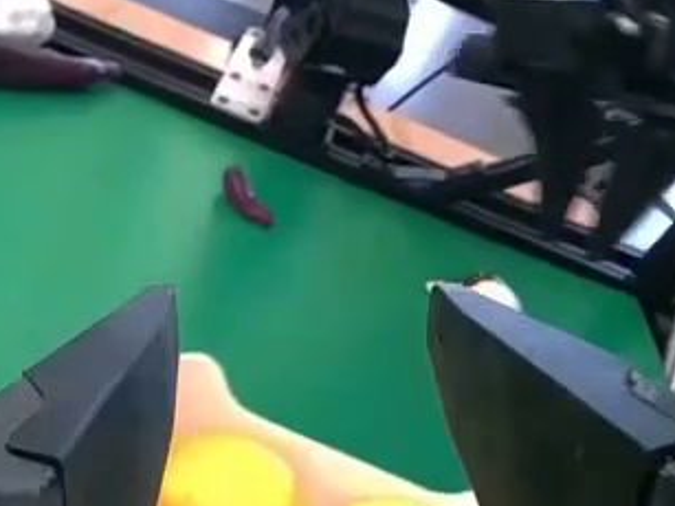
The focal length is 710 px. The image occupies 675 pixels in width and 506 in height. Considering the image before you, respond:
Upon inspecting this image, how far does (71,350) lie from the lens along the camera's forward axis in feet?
0.256

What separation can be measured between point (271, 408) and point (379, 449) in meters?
0.070

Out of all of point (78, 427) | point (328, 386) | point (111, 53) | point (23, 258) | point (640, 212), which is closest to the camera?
point (78, 427)

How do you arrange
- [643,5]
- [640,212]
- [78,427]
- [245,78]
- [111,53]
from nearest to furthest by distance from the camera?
1. [78,427]
2. [643,5]
3. [640,212]
4. [111,53]
5. [245,78]

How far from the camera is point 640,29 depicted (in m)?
0.329

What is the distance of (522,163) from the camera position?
67.1 cm

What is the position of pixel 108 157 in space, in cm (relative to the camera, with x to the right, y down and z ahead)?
(-17.9, -7.4, 53.6)

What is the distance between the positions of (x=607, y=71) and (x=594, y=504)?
31.7 centimetres

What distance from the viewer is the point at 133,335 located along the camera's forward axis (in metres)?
0.084

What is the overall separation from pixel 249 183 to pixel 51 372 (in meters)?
0.524

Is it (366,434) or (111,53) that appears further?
(111,53)

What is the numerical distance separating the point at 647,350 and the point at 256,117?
392 millimetres

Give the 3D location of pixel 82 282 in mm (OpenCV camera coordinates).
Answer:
(-161, 19, 436)

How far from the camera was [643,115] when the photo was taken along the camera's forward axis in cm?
35.1

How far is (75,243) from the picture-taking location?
45.9 cm

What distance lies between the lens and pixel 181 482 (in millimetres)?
317

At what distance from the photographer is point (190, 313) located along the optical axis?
1.500 ft

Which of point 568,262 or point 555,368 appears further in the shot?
point 568,262

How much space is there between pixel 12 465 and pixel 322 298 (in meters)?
0.469

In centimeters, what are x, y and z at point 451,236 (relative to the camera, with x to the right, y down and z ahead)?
(9.9, -1.6, 65.9)

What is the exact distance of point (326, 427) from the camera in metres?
0.440

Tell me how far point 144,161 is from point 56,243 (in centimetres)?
12.3

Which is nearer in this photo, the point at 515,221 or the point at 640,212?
the point at 640,212
